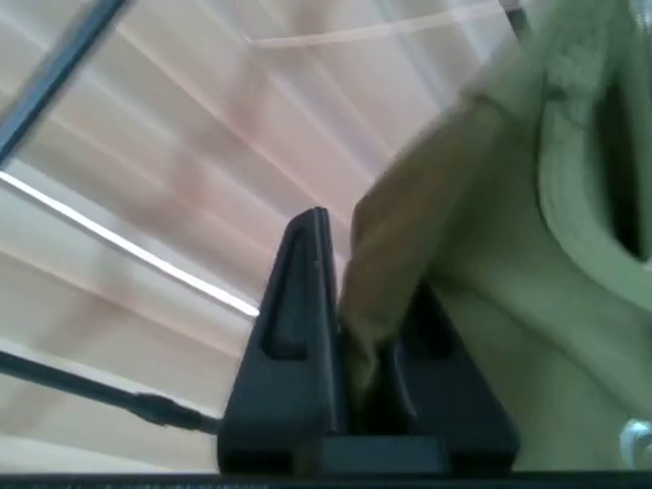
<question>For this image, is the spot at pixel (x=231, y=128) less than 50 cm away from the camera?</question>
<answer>No.</answer>
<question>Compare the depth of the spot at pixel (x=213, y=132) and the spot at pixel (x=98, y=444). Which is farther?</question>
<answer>The spot at pixel (x=98, y=444).</answer>
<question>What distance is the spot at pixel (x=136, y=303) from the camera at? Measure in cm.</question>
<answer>About 75.2 cm.</answer>
